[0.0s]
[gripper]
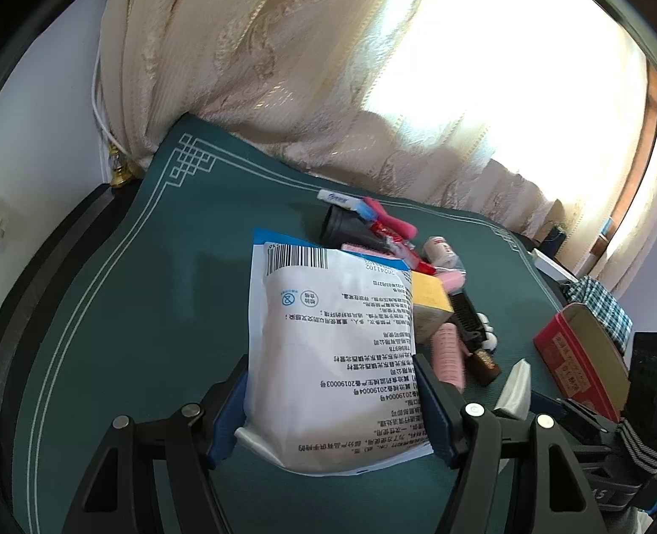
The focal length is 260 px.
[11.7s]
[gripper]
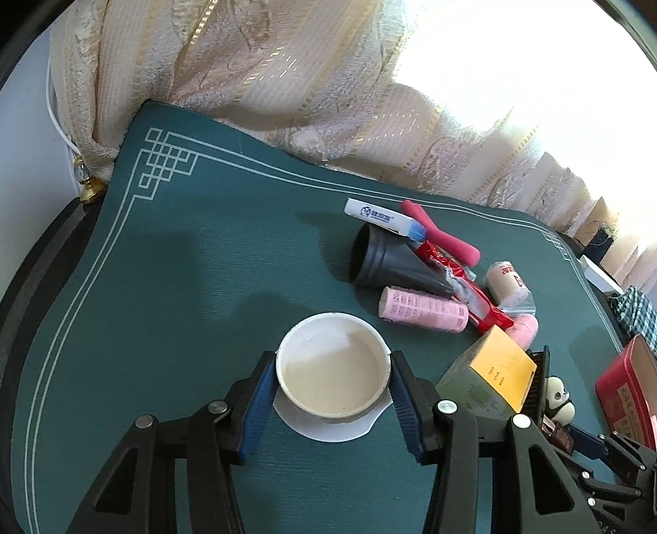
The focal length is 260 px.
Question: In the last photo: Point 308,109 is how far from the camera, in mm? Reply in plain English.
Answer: The distance between the lens and point 308,109 is 262 millimetres.

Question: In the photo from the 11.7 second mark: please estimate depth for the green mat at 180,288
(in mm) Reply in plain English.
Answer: Relative to the camera, the green mat at 180,288 sits at a depth of 187 millimetres.

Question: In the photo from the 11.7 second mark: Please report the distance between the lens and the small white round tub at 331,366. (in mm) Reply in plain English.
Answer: The camera depth at the small white round tub at 331,366 is 111 millimetres.

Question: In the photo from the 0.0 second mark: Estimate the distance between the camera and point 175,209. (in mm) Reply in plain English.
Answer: The camera is separated from point 175,209 by 318 millimetres.

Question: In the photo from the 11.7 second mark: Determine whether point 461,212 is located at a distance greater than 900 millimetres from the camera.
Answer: No

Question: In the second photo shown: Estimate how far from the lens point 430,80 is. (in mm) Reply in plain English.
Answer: From where the picture was taken, point 430,80 is about 248 millimetres away.

